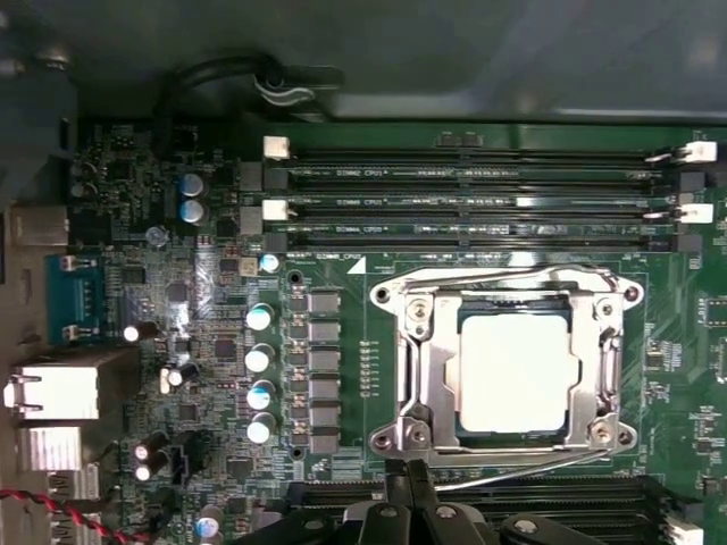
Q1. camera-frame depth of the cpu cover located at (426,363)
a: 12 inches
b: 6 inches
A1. b

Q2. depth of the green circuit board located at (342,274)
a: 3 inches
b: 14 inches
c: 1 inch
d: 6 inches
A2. d

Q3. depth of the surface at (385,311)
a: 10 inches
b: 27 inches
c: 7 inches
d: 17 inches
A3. c

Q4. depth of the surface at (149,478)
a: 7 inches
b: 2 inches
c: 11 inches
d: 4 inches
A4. a

